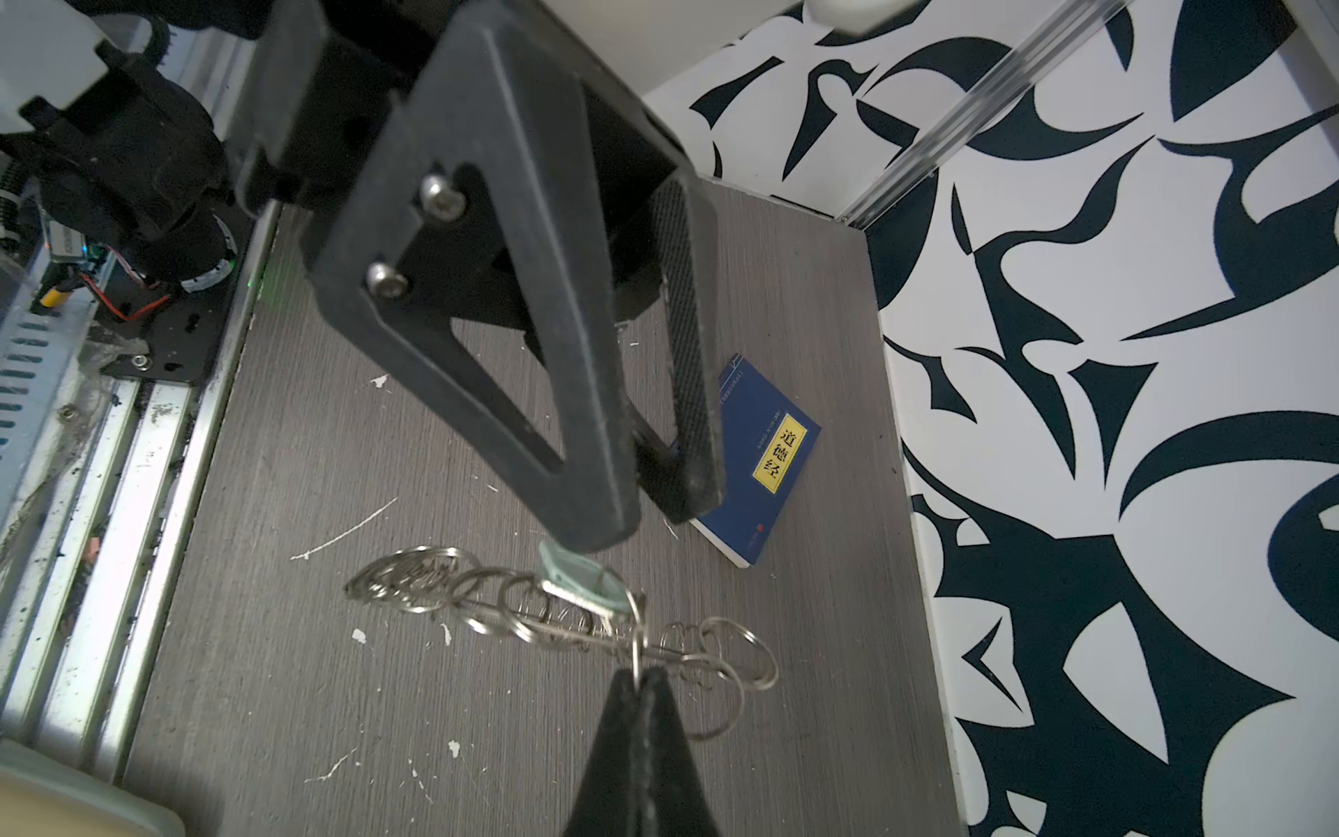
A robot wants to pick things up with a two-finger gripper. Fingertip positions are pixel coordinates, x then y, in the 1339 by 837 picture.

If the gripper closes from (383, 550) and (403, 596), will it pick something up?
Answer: No

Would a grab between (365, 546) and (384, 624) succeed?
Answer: Yes

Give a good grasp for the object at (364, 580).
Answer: [[356, 618], [368, 553]]

